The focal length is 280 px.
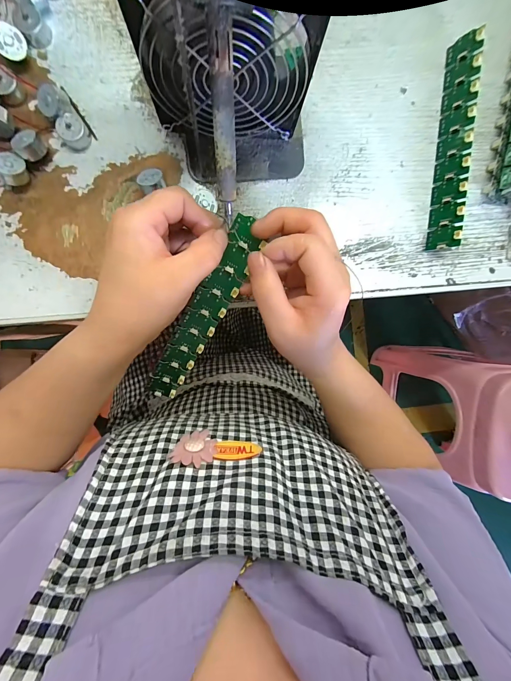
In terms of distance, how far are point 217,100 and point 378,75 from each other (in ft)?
0.749

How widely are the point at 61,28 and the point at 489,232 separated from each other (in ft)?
1.464

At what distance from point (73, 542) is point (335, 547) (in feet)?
0.513

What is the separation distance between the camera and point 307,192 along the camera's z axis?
27.2 cm

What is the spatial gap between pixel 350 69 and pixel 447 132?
111 millimetres

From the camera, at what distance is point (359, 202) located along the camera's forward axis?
0.277 metres

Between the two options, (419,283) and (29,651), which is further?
(419,283)

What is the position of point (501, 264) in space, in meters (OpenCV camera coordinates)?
(0.256, -0.080, 0.291)

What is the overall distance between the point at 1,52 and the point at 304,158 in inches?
10.52

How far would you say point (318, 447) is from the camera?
0.812ft

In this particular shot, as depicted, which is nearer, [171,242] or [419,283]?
[171,242]

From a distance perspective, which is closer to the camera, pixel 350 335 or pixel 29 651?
pixel 29 651

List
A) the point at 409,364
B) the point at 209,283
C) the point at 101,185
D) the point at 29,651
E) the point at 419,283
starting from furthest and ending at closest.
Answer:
1. the point at 409,364
2. the point at 419,283
3. the point at 101,185
4. the point at 209,283
5. the point at 29,651

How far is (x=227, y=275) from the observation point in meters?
0.227

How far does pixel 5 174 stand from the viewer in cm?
23.5

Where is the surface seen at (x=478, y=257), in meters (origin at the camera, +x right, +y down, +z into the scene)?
(0.231, -0.086, 0.289)

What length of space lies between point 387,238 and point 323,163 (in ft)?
0.316

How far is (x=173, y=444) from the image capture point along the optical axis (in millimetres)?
227

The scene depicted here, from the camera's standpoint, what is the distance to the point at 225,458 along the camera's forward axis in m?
0.217

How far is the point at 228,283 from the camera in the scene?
23.1cm

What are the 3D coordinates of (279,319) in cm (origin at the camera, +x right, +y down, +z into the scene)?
(1.8, -1.5, 20.1)

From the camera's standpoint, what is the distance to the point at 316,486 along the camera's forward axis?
0.211m

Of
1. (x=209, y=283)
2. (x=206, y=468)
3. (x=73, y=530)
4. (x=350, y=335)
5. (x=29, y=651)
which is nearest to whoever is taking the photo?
(x=29, y=651)
